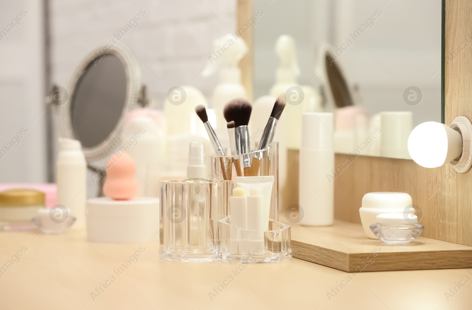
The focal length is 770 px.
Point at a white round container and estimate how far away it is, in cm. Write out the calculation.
Location: (122, 220)
Opposite edges: (87, 221), (158, 218)
Size in pixels = sqrt((158 - 87)^2 + (221 - 218)^2) = 71 px
Real size: about 8.2 cm
Depth = focal length * real size / size in pixels = 770 * 8.2 / 71 = 88.9 cm
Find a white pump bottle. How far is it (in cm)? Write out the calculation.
Location: (72, 179)
Opposite edges: (68, 138), (76, 227)
Size in pixels = sqrt((76 - 68)^2 + (227 - 138)^2) = 89 px
Real size: about 11.6 cm
Depth = focal length * real size / size in pixels = 770 * 11.6 / 89 = 100.4 cm
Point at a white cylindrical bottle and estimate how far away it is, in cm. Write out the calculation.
Location: (316, 170)
Opposite edges: (316, 225), (317, 113)
Size in pixels = sqrt((317 - 316)^2 + (225 - 113)^2) = 112 px
Real size: about 13.6 cm
Depth = focal length * real size / size in pixels = 770 * 13.6 / 112 = 93.5 cm
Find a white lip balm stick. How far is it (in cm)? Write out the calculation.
Location: (256, 220)
Opposite edges: (255, 187), (256, 255)
Size in pixels = sqrt((256 - 255)^2 + (255 - 187)^2) = 68 px
Real size: about 6.9 cm
Depth = focal length * real size / size in pixels = 770 * 6.9 / 68 = 78.1 cm
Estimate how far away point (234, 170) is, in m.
0.812
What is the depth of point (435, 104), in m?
0.818
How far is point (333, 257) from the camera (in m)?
0.760
